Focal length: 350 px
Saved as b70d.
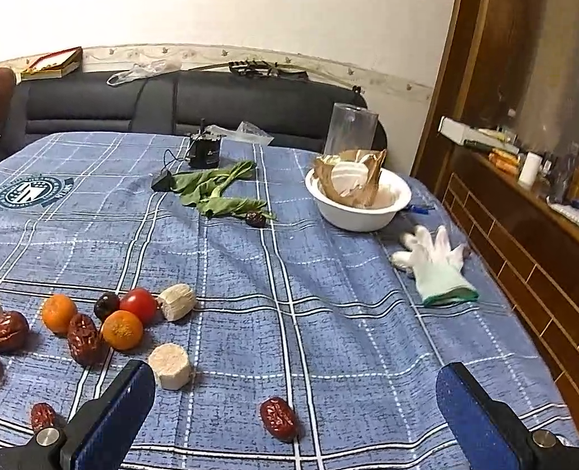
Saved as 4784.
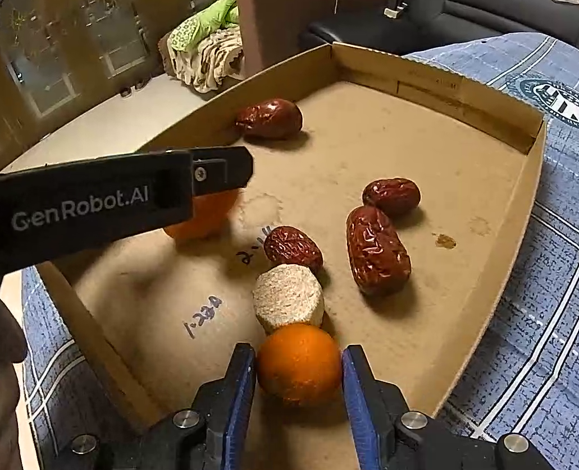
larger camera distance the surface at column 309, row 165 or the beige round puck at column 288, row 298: The surface at column 309, row 165
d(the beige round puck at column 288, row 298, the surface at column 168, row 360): 65 mm
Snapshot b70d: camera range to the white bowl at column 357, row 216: 433 mm
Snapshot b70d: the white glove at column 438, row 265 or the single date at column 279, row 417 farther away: The white glove
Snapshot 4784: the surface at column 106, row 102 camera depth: 2620 mm
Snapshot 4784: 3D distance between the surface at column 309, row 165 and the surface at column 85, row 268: 158 mm
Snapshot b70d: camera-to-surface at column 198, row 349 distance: 255 mm
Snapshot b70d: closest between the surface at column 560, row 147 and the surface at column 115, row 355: The surface at column 115, row 355
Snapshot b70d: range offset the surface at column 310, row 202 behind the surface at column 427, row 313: 172 mm
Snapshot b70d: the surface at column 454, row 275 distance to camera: 360 mm
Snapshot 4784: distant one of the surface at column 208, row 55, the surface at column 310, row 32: The surface at column 208, row 55
